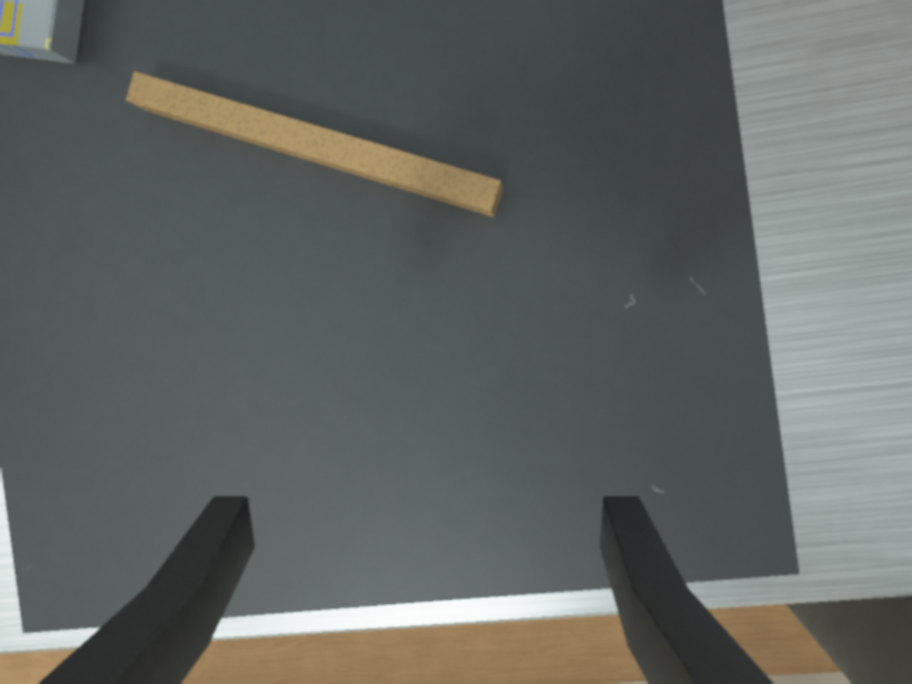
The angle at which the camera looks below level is 81°.
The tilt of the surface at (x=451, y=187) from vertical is 90°.
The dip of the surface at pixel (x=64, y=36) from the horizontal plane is 90°.
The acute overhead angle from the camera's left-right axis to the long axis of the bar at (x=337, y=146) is 18°.
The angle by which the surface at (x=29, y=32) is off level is 0°.
